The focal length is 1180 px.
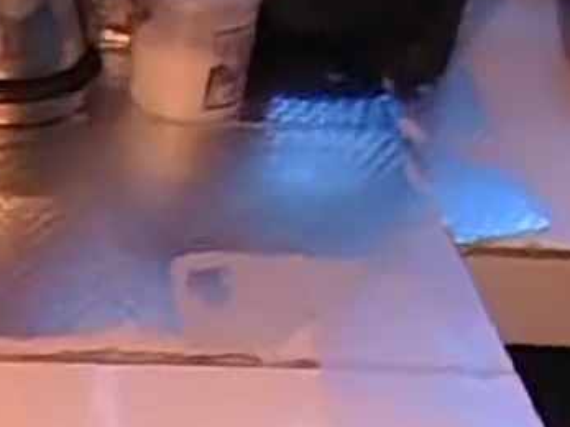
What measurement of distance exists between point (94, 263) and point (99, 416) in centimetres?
12.4

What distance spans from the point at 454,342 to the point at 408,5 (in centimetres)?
42.4

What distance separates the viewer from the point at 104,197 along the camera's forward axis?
2.582ft

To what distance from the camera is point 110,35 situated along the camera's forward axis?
0.85 m

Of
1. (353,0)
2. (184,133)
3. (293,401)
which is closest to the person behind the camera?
(293,401)

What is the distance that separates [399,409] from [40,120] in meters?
0.31

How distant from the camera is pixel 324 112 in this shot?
0.85 metres

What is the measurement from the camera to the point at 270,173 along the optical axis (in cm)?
82.6

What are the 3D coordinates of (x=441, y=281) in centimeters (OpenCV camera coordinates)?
(8.8, 3.9, 69.1)

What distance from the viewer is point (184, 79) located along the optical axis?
78.7 cm

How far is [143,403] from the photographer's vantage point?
57.3 centimetres

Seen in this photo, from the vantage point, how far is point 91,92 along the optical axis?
762mm

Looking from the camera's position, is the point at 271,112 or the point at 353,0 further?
the point at 353,0

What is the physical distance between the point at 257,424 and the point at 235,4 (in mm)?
311

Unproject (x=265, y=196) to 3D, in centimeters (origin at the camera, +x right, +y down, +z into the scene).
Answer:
(-1.4, -1.2, 82.5)

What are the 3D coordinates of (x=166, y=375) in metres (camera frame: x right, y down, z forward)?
(-0.059, 0.081, 0.591)

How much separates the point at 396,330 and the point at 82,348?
0.560ft

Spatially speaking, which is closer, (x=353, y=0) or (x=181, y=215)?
(x=181, y=215)

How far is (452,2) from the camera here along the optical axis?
1.03m

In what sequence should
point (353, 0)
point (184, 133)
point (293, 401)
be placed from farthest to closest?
point (353, 0)
point (184, 133)
point (293, 401)

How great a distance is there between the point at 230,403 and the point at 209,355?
0.113 ft

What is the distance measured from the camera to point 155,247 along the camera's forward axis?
802mm
